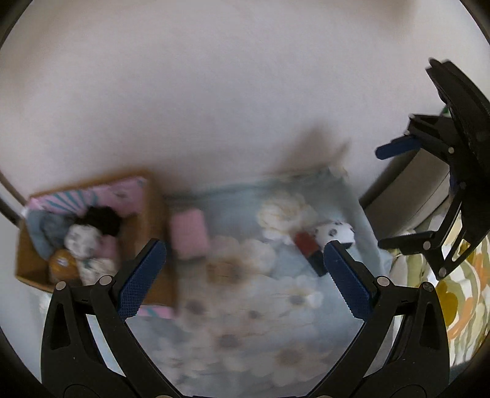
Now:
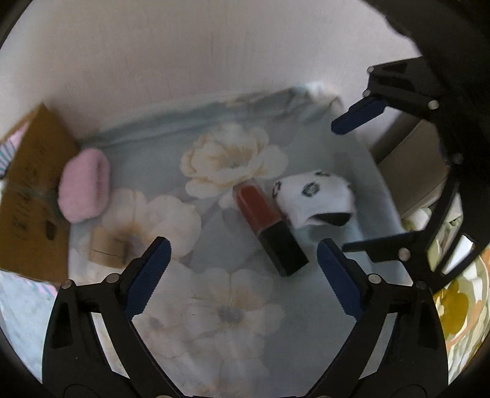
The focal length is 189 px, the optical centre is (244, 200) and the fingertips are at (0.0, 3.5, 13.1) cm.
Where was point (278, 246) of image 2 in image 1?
[320, 261]
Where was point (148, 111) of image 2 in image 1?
[227, 183]
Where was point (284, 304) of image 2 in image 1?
[323, 291]
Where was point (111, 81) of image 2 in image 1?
[205, 163]
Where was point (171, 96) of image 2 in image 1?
[245, 174]
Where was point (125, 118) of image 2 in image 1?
[208, 187]
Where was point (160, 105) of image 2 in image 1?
[237, 179]
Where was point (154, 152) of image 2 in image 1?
[235, 211]
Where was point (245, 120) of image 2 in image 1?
[290, 189]
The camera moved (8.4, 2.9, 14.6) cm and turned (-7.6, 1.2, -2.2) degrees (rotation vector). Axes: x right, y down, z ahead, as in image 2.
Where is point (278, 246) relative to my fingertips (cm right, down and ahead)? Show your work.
Match in image 1: (320, 261)
Lens distortion: too large to triangulate
Depth by eye ≈ 14.4 cm
Right of the camera = (x - centre x) * depth / focal length = (278 - 244) * 14.4 / 189 = 2.6 cm
Down from the camera = (y - centre y) * depth / focal length = (246 - 200) * 14.4 / 189 = 3.5 cm
From the fingertips = (right, down, depth) - fingertips = (2.6, 3.5, 14.4) - (0.0, 3.5, 13.1) = (2.6, 0.0, 1.3) cm
Is that point where the fingertips would close? maybe
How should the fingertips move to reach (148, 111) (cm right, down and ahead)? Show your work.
Match in image 1: (227, 183)
Lens distortion: too large to triangulate
Depth by eye ≈ 18.9 cm
Right of the camera ≈ -11.6 cm
Down from the camera ≈ -10.8 cm
From the fingertips = (right, down, depth) - fingertips = (-11.6, -10.8, 18.9) - (0.0, 3.5, 13.1) = (-11.6, -14.3, 5.8) cm
Is that point where the fingertips would close? no
